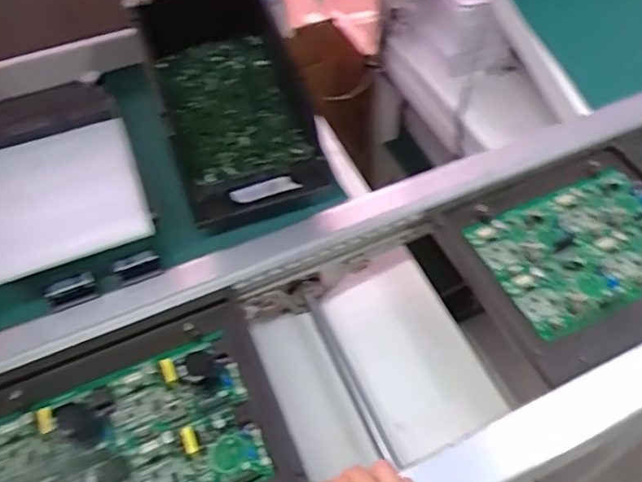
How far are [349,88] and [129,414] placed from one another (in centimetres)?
78.5

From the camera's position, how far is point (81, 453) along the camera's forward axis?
20.32 inches

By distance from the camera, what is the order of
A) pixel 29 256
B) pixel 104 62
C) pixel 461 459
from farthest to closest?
pixel 104 62
pixel 29 256
pixel 461 459

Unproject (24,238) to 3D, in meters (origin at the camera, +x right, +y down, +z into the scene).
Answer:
(-0.276, -0.003, 0.556)

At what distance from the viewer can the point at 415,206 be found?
65.2cm

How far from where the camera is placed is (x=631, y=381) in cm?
52.0

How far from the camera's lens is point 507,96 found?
95.5 cm

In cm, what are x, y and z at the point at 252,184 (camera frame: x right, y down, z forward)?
(-7.1, -5.9, 60.0)

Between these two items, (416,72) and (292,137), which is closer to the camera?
(292,137)

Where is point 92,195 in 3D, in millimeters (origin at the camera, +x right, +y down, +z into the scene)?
(-230, -46, 594)

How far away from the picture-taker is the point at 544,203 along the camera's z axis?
648mm

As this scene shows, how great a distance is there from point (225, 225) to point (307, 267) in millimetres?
100

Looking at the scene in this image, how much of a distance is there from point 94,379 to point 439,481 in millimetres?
324

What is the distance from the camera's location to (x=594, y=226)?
62.7cm

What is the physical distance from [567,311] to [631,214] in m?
0.16

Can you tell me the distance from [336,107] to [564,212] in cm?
54.8

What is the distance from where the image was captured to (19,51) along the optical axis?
667mm

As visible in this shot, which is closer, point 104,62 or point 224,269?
point 224,269

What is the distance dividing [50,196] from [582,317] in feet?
1.77

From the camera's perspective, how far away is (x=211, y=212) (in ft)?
2.01

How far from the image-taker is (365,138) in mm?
1191

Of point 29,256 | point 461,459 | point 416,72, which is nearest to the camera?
point 461,459
